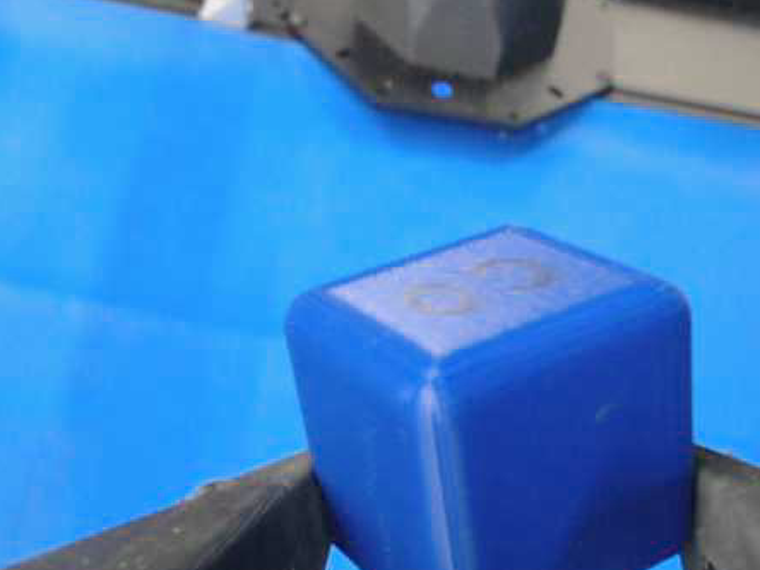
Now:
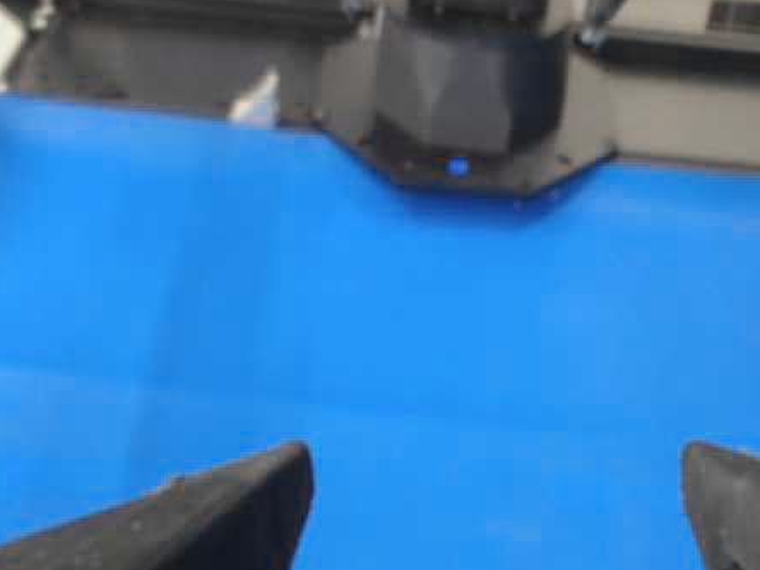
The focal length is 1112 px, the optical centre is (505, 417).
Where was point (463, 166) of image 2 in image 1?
[447, 90]
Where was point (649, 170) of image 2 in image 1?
[644, 110]
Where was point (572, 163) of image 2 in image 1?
[564, 96]
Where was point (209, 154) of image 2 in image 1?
[174, 53]
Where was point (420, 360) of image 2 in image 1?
hidden
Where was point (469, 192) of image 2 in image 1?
[452, 118]
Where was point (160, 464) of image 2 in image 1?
[101, 395]
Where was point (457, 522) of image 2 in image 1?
hidden
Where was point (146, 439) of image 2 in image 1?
[88, 366]
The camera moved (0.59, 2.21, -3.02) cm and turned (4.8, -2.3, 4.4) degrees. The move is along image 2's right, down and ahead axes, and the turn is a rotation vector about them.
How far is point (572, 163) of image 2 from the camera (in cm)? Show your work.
In image 1: (564, 96)
Lens distortion: small
With the camera's turn undone = (564, 96) rotated by (-4.8, 2.3, -4.4) degrees = (586, 189)
Disparity in y = 189 − 163 = 26 px
Pixels from centre = 189 − 417 = -228 px
Depth = (focal length × move down − pixels from centre × move ahead) / disparity = (1112 × 2.21 − (-228) × (-3.02)) / 26 = (2457.52 − 688.56) / 26 = 1768.96 / 26 = 68.0 cm
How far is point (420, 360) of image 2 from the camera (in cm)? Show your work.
In image 1: hidden, so can't triangulate
Depth by eye ≈ 59.0 cm
